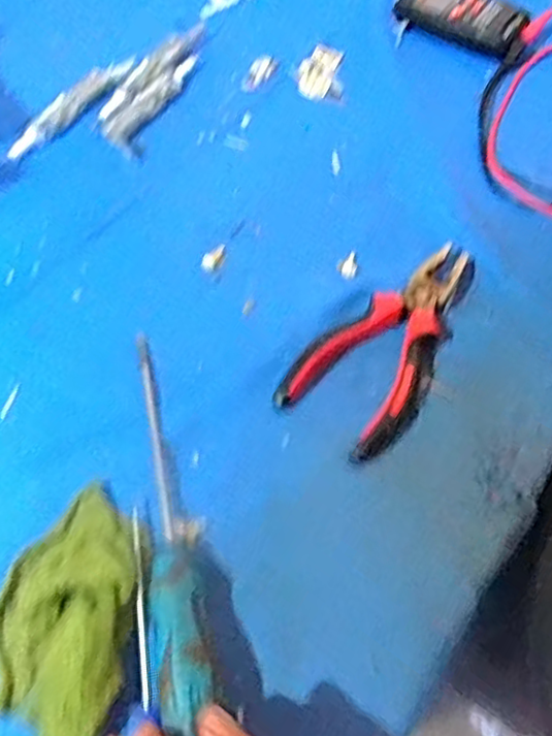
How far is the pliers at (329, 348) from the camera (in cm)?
43.8
